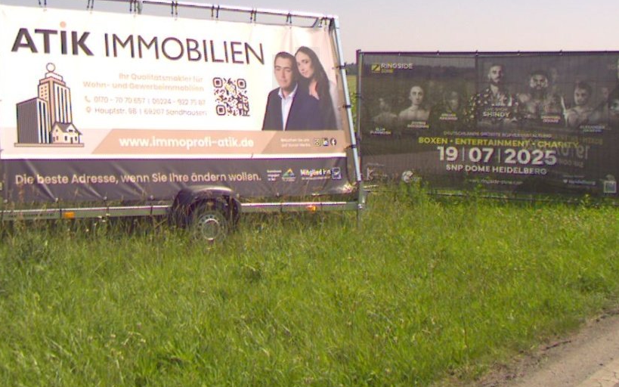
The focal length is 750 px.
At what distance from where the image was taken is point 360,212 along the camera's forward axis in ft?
27.3

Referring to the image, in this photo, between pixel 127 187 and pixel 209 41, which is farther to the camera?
pixel 209 41

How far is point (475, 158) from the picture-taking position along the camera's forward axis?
34.4ft

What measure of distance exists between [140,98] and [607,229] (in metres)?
4.58

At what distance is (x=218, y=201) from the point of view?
7.09 meters

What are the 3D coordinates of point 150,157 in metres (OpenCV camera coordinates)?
(-1.48, -0.30, 7.00)

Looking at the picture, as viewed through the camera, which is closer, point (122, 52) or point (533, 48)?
point (122, 52)

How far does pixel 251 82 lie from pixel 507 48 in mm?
3907

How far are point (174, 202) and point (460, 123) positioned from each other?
4.82 m

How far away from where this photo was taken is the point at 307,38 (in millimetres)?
8312

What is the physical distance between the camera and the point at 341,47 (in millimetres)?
8538

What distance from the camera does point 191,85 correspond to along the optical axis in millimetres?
7417

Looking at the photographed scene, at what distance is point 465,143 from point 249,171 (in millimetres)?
3859

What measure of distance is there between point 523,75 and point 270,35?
3.75 meters

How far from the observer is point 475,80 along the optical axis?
1032 centimetres

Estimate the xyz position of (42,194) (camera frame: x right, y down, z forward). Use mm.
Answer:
(-2317, 44, 6343)

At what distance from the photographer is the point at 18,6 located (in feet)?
21.4

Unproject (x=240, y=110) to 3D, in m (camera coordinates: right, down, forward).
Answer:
(-0.69, -0.80, 7.66)

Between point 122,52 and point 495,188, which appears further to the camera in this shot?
point 495,188

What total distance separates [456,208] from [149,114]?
3920mm

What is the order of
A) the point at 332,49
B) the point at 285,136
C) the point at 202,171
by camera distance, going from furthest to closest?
the point at 332,49
the point at 285,136
the point at 202,171

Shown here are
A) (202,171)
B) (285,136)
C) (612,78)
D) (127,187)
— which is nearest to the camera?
(127,187)

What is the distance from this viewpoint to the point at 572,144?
10261 mm
